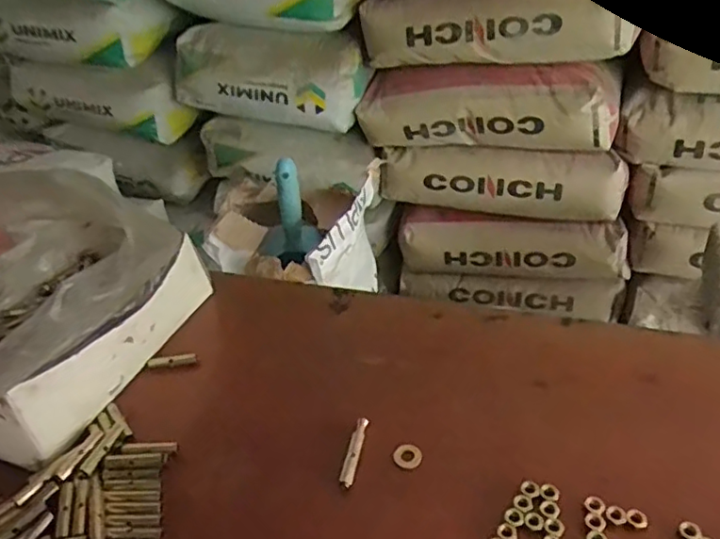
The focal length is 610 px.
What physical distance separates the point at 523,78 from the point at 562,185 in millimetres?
187

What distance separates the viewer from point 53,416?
0.377 meters

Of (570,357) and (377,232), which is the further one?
(377,232)

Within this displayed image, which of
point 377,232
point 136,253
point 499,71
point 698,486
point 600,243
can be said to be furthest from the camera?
point 377,232

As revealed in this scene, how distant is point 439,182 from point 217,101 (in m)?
0.437

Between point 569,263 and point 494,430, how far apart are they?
741 mm

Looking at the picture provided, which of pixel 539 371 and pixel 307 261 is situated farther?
pixel 307 261

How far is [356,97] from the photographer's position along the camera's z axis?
1.040m

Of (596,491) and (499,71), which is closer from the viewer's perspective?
(596,491)

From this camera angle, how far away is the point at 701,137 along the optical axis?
88.6 cm

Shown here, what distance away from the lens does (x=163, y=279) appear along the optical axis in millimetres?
436

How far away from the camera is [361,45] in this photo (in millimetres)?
1023

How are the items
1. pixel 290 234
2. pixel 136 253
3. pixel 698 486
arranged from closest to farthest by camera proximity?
pixel 698 486 < pixel 136 253 < pixel 290 234

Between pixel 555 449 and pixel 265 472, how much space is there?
0.578ft

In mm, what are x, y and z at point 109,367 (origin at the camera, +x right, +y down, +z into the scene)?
(-165, 65, 400)

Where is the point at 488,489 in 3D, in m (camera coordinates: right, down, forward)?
(0.073, 0.125, 0.344)

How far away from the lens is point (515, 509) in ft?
1.089

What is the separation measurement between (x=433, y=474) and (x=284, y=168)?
0.446 metres

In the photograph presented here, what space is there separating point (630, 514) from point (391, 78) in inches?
32.88

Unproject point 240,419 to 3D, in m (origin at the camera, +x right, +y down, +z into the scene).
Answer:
(-0.080, 0.101, 0.407)

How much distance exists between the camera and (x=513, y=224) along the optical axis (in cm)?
105.3

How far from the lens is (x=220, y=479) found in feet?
1.212

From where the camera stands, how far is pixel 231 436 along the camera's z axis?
0.398 meters
